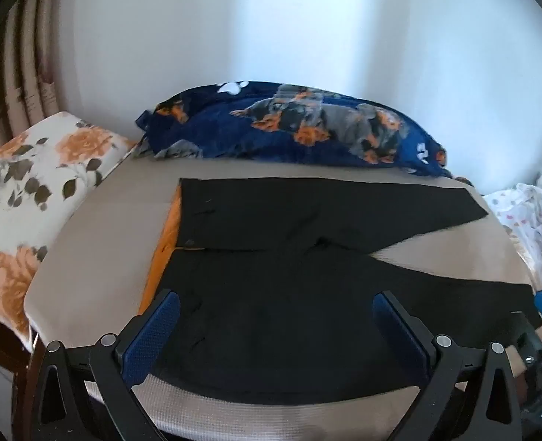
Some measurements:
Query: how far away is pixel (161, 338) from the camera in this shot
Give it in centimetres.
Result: approx. 8.5 centimetres
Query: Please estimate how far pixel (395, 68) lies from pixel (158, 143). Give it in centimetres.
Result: approx. 70.5 centimetres
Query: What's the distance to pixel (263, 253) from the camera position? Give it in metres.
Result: approx. 0.339 metres
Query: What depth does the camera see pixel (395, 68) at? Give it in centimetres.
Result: approx. 48.6 centimetres
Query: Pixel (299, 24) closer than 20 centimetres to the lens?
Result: no
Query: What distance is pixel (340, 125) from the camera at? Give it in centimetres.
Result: approx. 48.2 centimetres
